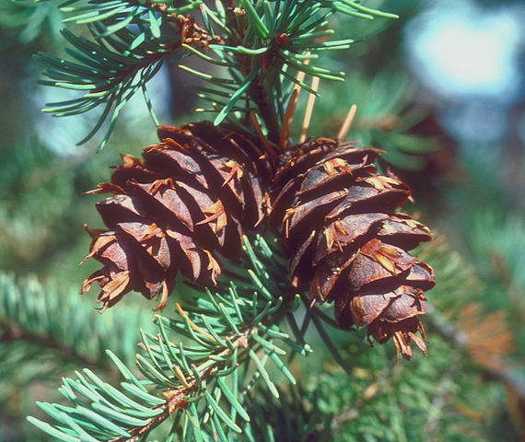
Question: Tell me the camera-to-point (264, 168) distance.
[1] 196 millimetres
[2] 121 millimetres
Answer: [1] 196 millimetres

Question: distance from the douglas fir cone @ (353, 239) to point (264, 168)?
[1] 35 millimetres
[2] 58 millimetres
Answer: [1] 35 millimetres

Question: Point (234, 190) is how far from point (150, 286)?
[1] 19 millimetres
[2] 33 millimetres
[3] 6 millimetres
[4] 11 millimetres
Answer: [2] 33 millimetres

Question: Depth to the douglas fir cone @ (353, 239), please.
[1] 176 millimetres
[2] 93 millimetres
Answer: [1] 176 millimetres

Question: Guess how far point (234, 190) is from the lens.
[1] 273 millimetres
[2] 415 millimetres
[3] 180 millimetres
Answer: [3] 180 millimetres

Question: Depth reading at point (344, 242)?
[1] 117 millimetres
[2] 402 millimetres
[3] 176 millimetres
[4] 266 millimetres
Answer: [3] 176 millimetres

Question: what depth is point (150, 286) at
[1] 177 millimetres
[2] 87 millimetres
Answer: [1] 177 millimetres

